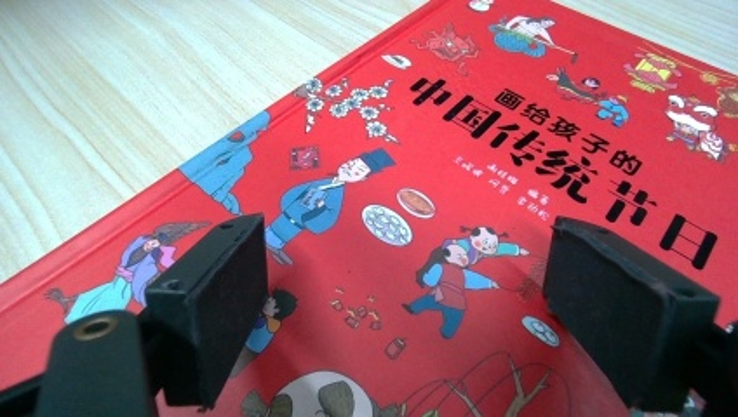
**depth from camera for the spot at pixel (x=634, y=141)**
13.1 centimeters

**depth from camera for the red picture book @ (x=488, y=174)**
12.3 centimeters

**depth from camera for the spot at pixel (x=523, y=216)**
11.5 centimeters

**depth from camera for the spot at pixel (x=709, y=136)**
13.2 centimeters

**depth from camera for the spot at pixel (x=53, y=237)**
12.2 centimeters

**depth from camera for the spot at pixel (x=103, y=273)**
10.5 centimeters

